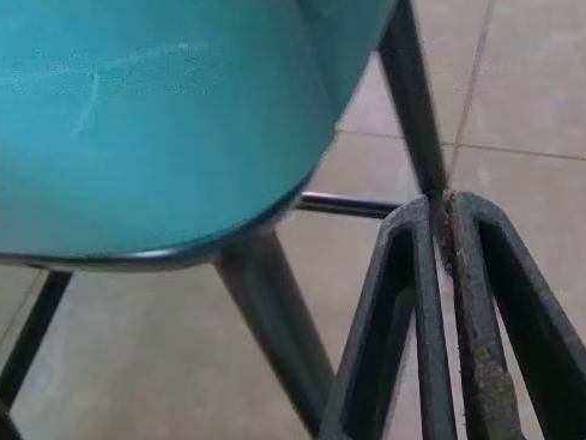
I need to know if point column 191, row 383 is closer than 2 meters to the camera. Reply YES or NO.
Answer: YES
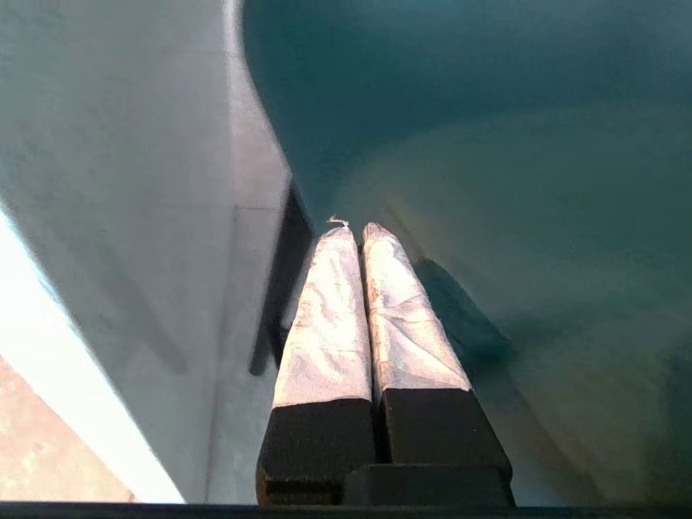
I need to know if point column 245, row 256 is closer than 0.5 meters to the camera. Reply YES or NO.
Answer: NO
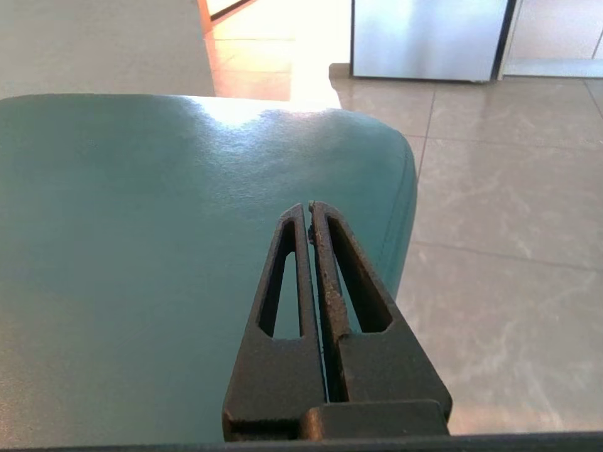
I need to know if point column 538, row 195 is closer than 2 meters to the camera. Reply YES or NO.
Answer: YES
